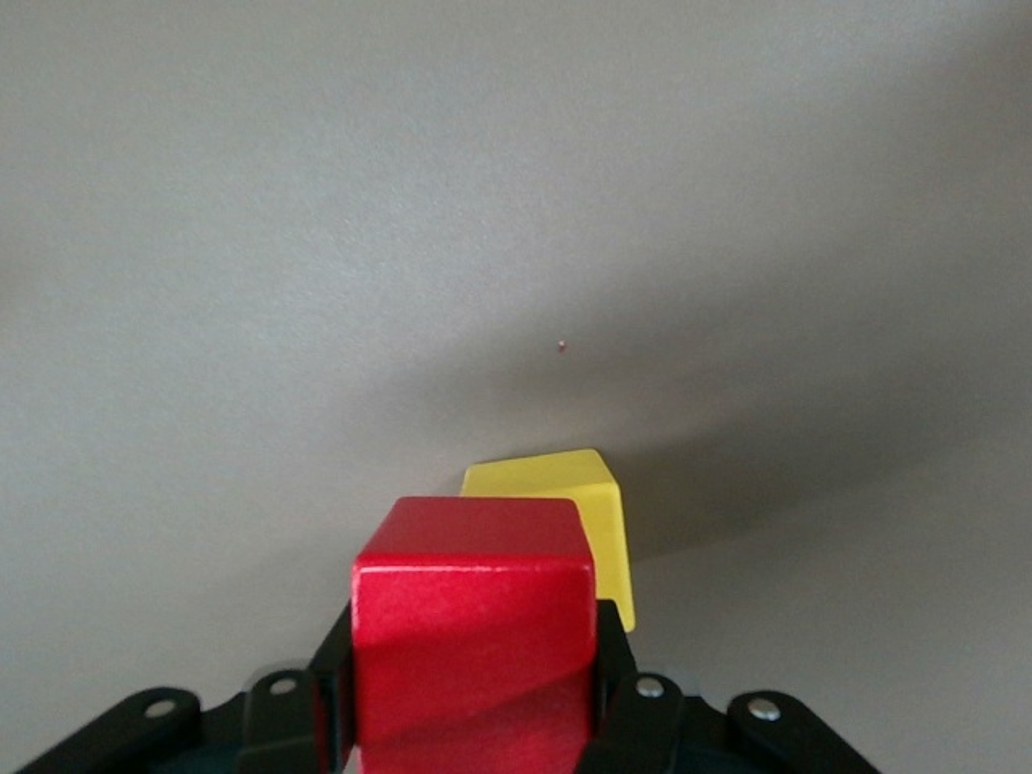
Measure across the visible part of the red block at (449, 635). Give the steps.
True span ≈ 5.0 cm
Opposite edges: (353, 635), (594, 635)
Span in the image = 594 - 353 = 241 px
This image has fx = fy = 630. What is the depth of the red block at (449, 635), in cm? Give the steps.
Depth = focal length * true span / span in the image = 630 * 5.0 / 241 = 13.1 cm
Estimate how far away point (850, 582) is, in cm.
24.6
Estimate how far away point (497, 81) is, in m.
0.217
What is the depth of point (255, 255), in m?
0.224
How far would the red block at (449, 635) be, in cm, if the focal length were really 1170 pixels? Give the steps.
Depth = focal length * true span / span in the image = 1170 * 5.0 / 241 = 24.3 cm
